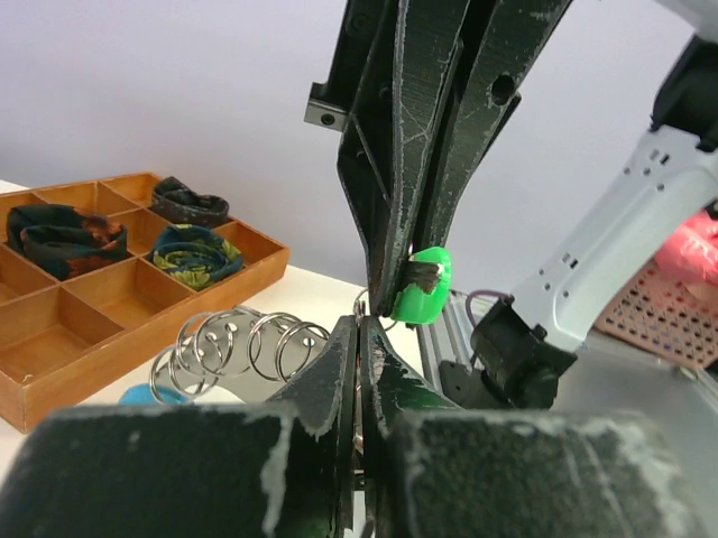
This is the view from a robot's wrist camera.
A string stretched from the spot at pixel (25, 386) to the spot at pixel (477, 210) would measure 58.2 centimeters.
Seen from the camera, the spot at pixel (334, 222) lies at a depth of 68.7 centimeters.
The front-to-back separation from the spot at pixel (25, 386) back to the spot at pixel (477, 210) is 38.1 centimeters.
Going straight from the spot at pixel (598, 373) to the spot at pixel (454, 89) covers 67.0 centimeters.
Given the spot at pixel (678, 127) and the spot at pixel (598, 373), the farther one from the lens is the spot at pixel (598, 373).
